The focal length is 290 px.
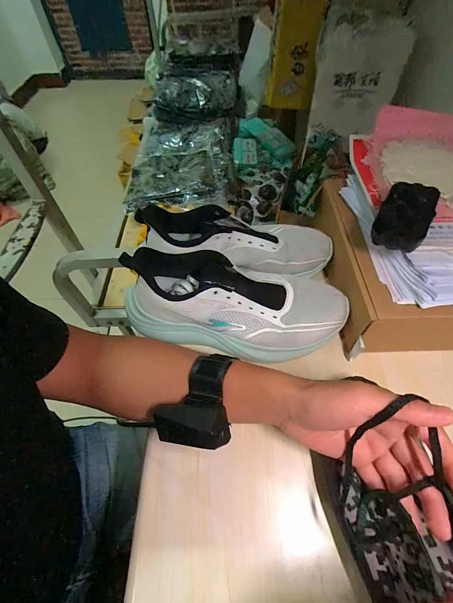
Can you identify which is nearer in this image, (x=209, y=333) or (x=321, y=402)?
(x=321, y=402)

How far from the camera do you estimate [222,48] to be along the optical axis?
127.3 cm

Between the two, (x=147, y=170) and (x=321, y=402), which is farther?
(x=147, y=170)

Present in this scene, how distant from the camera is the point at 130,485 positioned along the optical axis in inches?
18.88

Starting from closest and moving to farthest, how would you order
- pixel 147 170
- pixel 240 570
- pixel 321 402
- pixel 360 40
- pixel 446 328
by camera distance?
1. pixel 321 402
2. pixel 240 570
3. pixel 446 328
4. pixel 360 40
5. pixel 147 170

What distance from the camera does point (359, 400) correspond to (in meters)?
0.219

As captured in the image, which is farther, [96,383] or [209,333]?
[209,333]

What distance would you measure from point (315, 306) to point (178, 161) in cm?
98.0

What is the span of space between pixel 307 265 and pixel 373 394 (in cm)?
22.1

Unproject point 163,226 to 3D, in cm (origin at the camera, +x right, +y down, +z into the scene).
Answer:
(-8.9, -10.5, 40.6)

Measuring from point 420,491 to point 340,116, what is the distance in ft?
3.044

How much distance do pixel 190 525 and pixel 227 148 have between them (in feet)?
3.916

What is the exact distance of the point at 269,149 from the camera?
1.245 metres

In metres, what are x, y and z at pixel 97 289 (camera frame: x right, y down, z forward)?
(-0.398, -0.036, 0.896)

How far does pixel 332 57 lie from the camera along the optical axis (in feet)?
2.494

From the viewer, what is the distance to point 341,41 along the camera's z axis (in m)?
0.729

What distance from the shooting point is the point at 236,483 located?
0.300 m

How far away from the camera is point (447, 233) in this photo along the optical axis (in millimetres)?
338

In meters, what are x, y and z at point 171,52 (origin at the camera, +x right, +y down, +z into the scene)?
(-0.257, -1.171, 1.357)

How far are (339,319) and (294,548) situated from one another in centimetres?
23.5

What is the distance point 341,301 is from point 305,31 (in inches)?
39.61

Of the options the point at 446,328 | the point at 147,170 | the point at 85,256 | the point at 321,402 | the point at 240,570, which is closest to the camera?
the point at 321,402

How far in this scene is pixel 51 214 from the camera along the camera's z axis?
0.689 m
